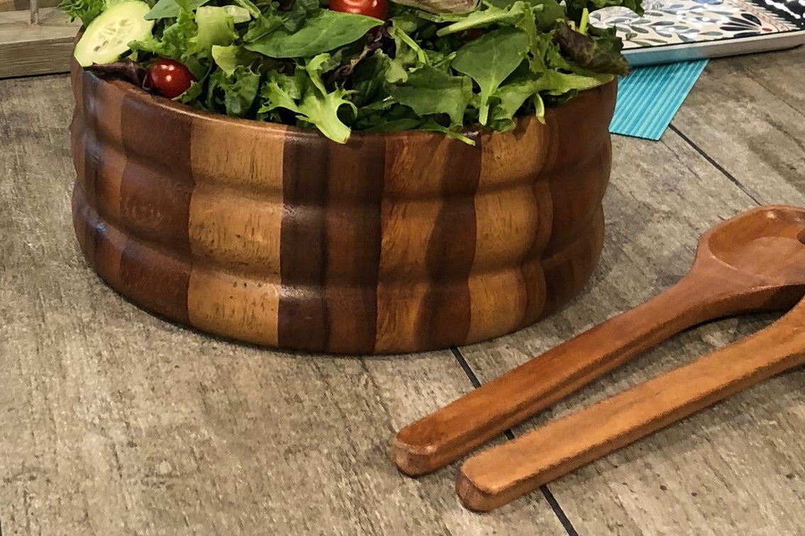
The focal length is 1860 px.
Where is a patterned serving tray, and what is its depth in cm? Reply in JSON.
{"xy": [722, 1], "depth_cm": 141.3}
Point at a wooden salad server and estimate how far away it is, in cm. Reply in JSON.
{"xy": [700, 296], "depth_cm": 99.9}
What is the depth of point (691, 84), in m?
1.305
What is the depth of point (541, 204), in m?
0.966
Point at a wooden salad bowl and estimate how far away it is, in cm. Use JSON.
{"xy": [338, 220], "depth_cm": 93.1}
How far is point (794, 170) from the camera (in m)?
1.181
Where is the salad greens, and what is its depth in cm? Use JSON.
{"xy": [356, 64], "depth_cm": 92.4}
